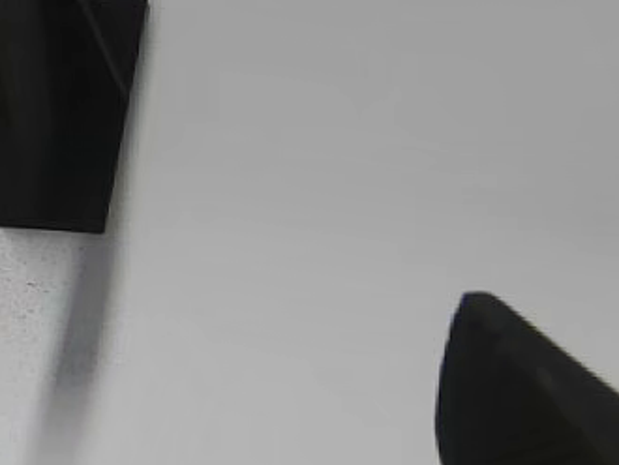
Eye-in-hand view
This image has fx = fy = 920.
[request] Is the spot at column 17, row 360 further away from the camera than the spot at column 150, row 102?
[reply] No
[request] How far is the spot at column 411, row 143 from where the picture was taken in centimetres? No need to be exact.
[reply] 45
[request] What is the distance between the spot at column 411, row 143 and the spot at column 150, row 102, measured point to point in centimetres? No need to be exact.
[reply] 13
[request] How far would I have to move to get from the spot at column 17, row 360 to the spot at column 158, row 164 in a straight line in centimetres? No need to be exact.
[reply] 11
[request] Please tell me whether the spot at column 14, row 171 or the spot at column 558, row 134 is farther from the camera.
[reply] spot at column 558, row 134
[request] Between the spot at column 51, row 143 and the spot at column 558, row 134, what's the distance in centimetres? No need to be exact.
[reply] 24
